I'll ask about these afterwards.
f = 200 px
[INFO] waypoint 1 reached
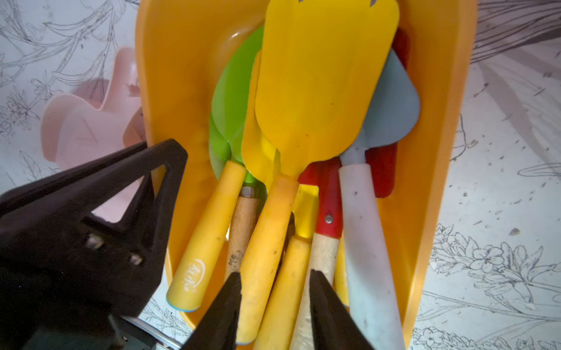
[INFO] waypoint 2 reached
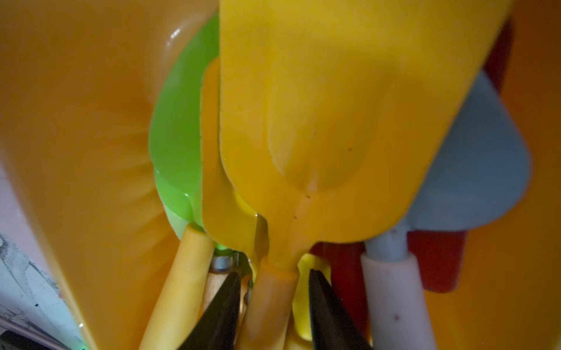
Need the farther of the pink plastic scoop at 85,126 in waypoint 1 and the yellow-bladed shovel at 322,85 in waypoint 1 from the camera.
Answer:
Looks like the pink plastic scoop.
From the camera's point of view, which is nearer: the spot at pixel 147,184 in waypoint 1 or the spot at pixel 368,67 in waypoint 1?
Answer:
Pretty sure it's the spot at pixel 368,67 in waypoint 1.
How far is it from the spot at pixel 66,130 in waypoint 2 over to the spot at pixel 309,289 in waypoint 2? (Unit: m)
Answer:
Roughly 0.108 metres.
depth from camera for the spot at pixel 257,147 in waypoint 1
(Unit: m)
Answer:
0.127 metres.
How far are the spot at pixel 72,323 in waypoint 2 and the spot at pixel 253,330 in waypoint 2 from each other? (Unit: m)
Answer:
Straight line: 0.289 metres.
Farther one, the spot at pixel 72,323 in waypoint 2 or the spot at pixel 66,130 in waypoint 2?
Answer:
The spot at pixel 72,323 in waypoint 2 is the farther one.
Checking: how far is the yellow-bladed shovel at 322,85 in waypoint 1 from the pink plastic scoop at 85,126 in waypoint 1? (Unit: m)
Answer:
About 0.262 metres, straight-line.
